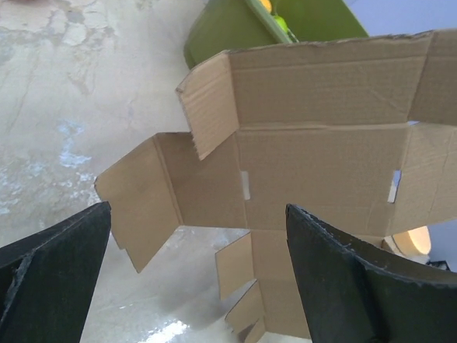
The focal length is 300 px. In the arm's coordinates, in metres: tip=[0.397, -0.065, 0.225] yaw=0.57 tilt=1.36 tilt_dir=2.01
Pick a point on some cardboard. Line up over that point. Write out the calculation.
Cardboard: at (302, 124)
Going straight down, the gripper lands at: (131, 242)
Gap right in the image ≈ 0.066 m
Gap up in the image ≈ 0.062 m
Image right, in the arm's axes = (cos(yaw), sin(yaw)) = (cos(0.57), sin(0.57)) = (0.842, 0.540)
Image up, in the arm's axes = (-sin(yaw), cos(yaw)) = (-0.540, 0.842)
Move = gap right * image right + gap up * image up = 0.066 * (0.842, 0.540) + 0.062 * (-0.540, 0.842) = (0.022, 0.088) m
New position = tip + move = (0.397, -0.065) + (0.022, 0.088) = (0.419, 0.023) m
Length of the move = sqrt(0.022^2 + 0.088^2) = 0.091 m
Lined up before the move (within 0.02 m)? 0.091 >= 0.02, so no
